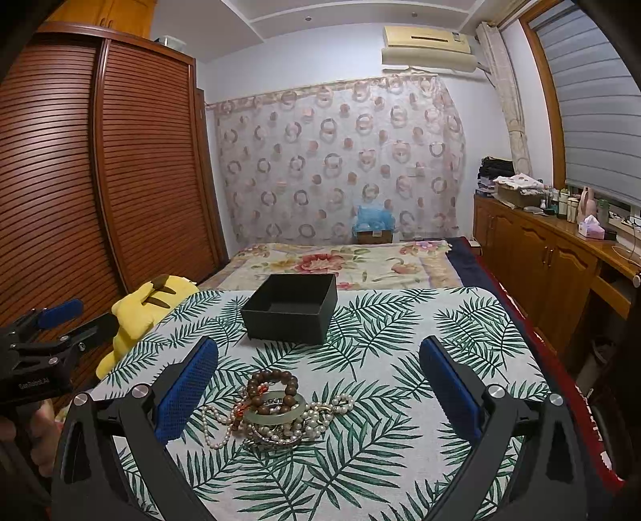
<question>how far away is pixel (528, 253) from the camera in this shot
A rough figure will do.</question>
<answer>1133 millimeters</answer>
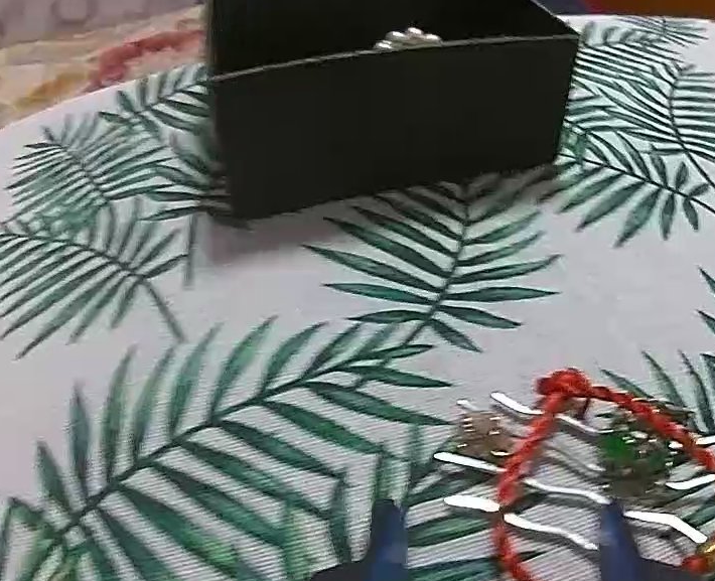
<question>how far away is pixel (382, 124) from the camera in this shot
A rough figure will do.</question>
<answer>203 millimeters</answer>
